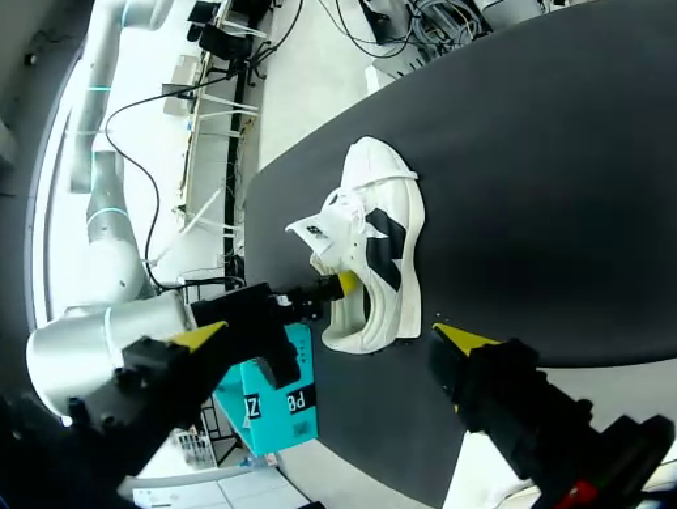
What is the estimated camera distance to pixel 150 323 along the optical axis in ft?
0.62

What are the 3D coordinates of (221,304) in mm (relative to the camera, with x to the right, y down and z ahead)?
(-105, 47, 232)

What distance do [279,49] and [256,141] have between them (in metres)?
1.18

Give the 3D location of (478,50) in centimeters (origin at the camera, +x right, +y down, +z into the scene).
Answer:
(18.8, -25.8, 24.9)

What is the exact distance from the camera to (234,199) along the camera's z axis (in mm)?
3323

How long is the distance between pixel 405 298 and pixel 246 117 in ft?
11.75

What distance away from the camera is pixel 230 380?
2.649 ft

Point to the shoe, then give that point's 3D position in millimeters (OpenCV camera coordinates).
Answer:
(378, 245), at (47, -11, 323)

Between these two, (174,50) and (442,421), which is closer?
(442,421)

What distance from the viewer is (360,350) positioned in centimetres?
32.0

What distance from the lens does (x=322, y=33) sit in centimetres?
182.0

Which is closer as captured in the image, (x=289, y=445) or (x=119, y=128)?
(x=289, y=445)

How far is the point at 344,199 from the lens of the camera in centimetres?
34.7

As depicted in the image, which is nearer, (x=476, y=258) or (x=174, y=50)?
(x=476, y=258)

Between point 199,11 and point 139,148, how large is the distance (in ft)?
7.16

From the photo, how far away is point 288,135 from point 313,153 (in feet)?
6.26

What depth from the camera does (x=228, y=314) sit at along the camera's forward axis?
231mm

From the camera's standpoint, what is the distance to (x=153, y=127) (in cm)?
261.8
